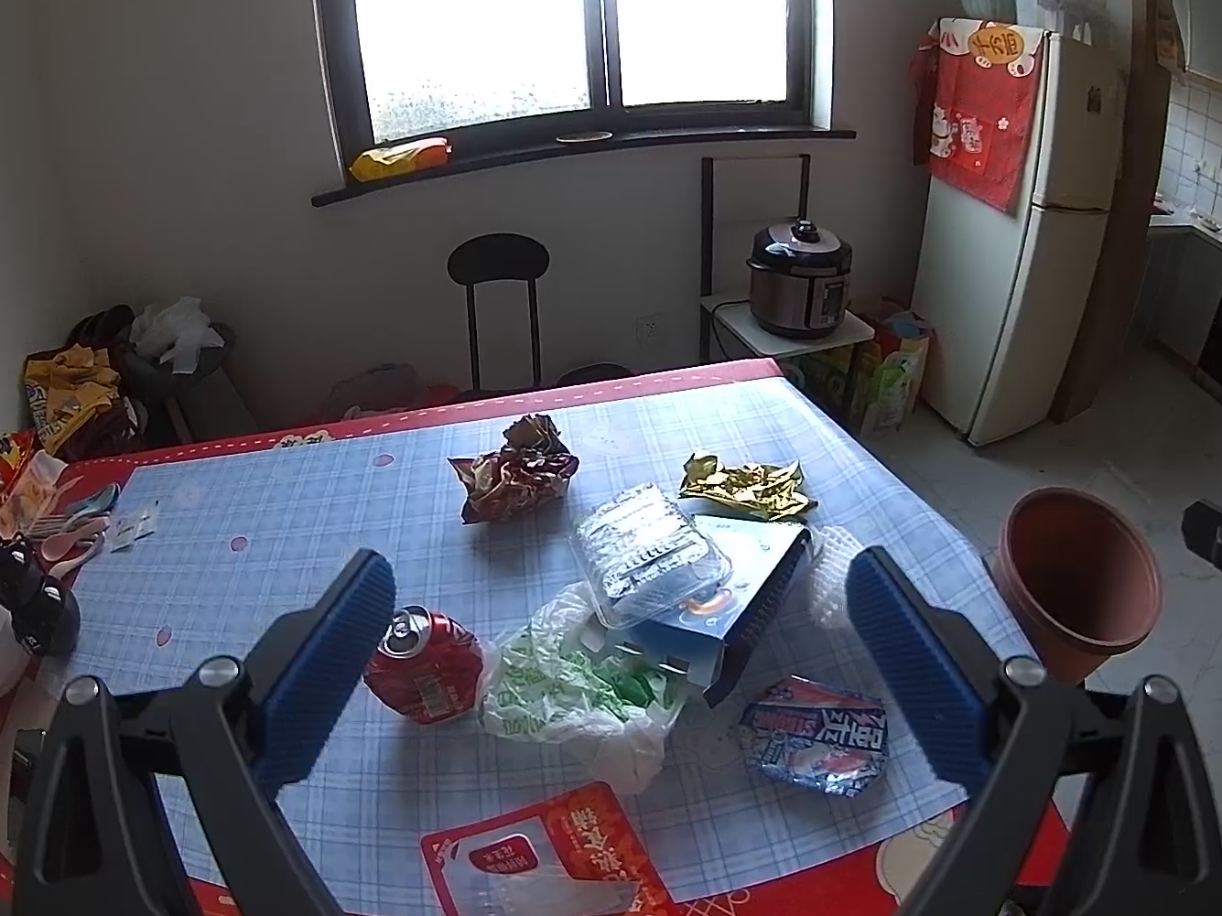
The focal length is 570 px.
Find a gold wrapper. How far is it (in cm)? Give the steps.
Pixel: (747, 490)
Edges: (682, 482), (804, 493)
Span in the image = √((804 - 682)² + (493 - 482)²) = 122 px
Real span ≈ 12.5 cm
Depth = focal length · real span / span in the image = 570 · 12.5 / 122 = 58.4 cm
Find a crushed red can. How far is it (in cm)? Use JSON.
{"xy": [427, 663], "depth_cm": 37.2}
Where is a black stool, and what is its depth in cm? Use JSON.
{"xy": [498, 260], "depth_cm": 126.4}
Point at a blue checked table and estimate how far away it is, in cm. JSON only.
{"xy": [275, 517], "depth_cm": 59.3}
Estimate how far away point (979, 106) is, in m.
1.25
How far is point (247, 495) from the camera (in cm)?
62.2
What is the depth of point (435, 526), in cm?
58.4
